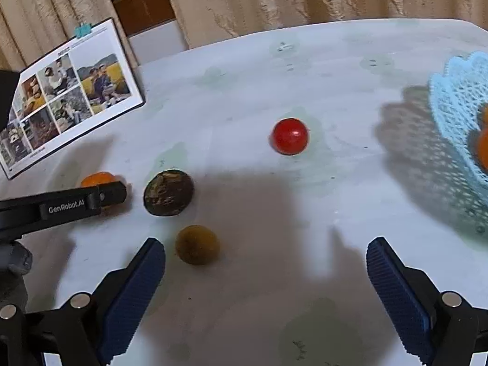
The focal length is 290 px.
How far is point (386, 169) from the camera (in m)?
0.19
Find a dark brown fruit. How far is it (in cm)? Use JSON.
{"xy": [169, 193], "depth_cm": 20.0}
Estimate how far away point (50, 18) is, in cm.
47.0
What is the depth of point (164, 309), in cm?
15.0
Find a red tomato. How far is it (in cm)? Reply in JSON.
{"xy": [290, 132], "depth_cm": 21.6}
